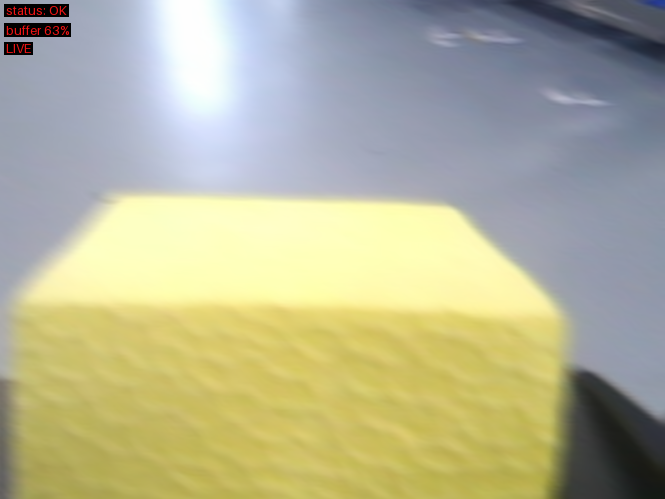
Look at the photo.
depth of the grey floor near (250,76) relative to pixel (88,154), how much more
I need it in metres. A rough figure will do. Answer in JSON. {"answer_m": 0.4}
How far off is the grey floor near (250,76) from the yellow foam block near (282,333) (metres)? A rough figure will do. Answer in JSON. {"answer_m": 2.7}
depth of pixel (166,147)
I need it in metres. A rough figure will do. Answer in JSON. {"answer_m": 2.3}
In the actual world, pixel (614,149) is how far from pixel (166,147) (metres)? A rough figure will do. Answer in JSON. {"answer_m": 1.2}
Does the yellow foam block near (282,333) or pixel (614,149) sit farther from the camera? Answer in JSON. {"answer": "pixel (614,149)"}
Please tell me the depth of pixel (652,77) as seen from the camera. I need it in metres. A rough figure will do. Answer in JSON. {"answer_m": 2.7}
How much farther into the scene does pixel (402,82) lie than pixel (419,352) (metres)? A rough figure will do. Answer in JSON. {"answer_m": 2.6}
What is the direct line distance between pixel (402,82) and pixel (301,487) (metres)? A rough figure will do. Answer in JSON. {"answer_m": 2.7}
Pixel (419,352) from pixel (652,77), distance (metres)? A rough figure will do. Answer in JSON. {"answer_m": 2.8}
